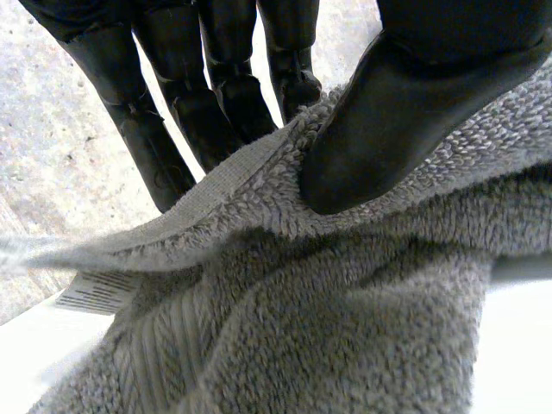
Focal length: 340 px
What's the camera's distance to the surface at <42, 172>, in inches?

Roughly 17in from the viewpoint.

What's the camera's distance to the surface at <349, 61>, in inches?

Roughly 40in from the viewpoint.

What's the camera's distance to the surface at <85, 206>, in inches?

Roughly 18in from the viewpoint.

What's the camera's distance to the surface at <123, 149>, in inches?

Roughly 20in from the viewpoint.

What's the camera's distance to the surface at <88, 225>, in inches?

Roughly 18in from the viewpoint.

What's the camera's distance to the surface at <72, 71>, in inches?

Roughly 19in from the viewpoint.

